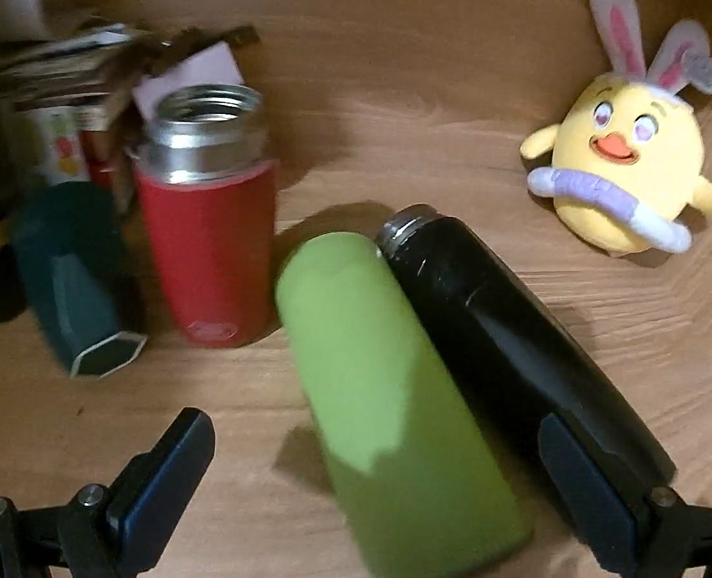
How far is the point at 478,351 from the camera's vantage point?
17.7 cm

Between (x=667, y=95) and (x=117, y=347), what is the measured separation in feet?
1.524

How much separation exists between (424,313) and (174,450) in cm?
14.4

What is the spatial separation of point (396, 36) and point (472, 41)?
7.3 cm

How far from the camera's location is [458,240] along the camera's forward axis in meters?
0.208

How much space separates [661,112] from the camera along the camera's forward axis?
0.796 ft

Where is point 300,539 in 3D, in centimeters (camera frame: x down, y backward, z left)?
(11.1, -14.7, 2.6)

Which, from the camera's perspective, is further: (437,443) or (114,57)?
(114,57)

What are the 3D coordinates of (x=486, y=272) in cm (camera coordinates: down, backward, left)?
(-0.9, -19.4, -6.7)

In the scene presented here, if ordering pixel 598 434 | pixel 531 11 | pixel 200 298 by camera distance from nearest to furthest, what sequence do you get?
pixel 598 434, pixel 200 298, pixel 531 11

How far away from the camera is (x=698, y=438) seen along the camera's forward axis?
0.206 m

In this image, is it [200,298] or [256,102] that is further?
[200,298]

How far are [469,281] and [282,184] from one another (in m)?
0.198

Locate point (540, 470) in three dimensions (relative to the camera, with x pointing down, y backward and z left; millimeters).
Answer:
(84, -155, -86)

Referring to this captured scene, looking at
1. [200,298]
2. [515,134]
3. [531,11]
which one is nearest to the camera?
[200,298]

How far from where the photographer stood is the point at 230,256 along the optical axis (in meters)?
0.162

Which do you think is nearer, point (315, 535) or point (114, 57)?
point (315, 535)

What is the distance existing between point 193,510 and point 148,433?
4.5cm

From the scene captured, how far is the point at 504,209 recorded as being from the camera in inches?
14.07

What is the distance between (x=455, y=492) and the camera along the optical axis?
0.113 meters

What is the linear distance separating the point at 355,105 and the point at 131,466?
0.343m

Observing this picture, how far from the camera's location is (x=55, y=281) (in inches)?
5.88

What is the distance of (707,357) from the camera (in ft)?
0.890
